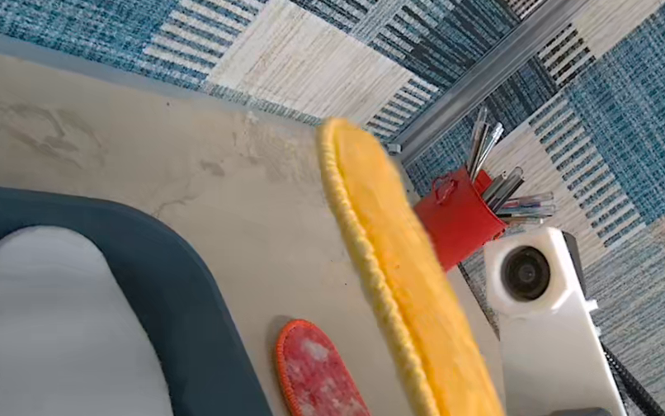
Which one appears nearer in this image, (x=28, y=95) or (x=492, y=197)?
(x=28, y=95)

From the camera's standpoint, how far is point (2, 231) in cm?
29.9

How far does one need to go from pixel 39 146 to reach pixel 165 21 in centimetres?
16.9

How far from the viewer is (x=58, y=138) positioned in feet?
1.385

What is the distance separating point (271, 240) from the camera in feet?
1.665

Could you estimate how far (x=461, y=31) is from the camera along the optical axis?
0.717 metres

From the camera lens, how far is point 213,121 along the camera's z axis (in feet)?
1.819

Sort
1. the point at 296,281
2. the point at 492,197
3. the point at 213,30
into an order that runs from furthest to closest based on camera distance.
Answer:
1. the point at 492,197
2. the point at 213,30
3. the point at 296,281

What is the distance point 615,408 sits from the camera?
0.192 m

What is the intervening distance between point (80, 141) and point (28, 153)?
39mm

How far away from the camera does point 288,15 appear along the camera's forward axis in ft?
1.913

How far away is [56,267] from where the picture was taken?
0.311 meters

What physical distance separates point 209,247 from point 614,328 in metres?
0.519

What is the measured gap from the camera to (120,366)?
321 millimetres

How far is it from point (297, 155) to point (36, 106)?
9.84 inches

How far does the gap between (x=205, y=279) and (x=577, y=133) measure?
0.566 m

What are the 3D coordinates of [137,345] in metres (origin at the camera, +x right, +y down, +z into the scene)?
(-0.099, 0.071, 0.331)

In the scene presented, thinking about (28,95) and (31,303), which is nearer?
(31,303)

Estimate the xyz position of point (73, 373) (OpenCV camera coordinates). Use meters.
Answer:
(-0.118, 0.077, 0.302)

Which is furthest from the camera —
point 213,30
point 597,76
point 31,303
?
point 597,76

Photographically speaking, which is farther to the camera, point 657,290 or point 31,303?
point 657,290

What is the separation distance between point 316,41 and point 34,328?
1.351ft

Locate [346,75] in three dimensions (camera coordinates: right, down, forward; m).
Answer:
(0.025, -0.145, 0.696)
